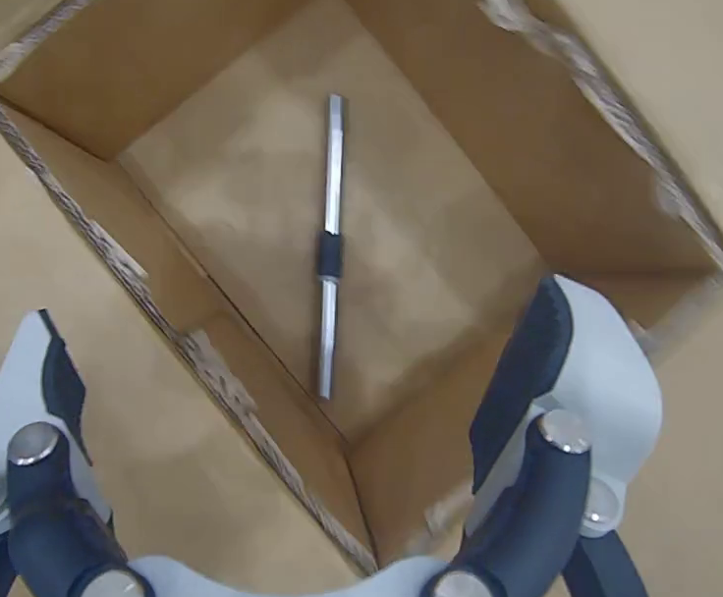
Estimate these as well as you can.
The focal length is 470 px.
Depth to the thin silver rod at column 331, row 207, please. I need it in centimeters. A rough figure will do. Approx. 36 cm
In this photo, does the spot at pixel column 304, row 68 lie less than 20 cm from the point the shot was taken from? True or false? False
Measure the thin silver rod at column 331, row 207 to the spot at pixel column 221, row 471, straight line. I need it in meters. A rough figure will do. Approx. 0.21 m
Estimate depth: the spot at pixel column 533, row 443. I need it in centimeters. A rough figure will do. Approx. 8 cm
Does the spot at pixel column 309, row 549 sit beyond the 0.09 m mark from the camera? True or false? True
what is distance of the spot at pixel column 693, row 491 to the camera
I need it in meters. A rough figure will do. Approx. 0.24 m
